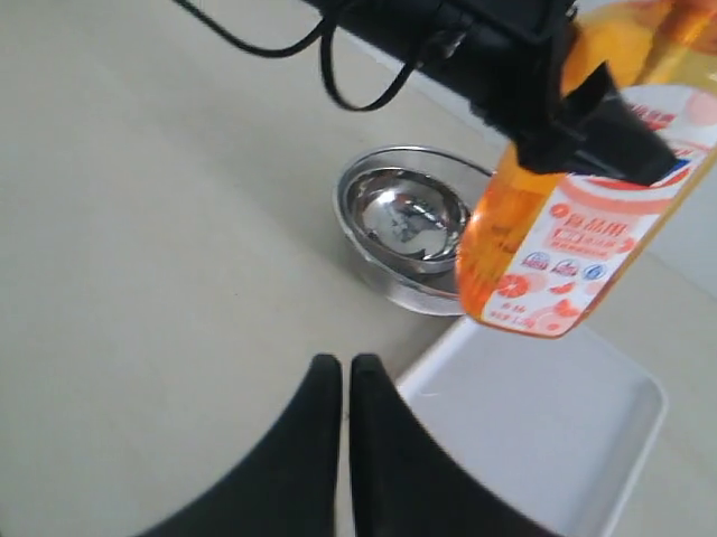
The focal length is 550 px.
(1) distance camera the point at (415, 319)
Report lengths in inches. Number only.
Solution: 21
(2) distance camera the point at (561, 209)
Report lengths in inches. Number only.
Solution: 12
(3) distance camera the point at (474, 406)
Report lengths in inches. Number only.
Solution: 19
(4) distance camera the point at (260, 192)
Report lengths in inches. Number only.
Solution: 24
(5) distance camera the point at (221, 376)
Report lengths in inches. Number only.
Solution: 17
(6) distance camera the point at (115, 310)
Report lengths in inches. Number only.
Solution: 18
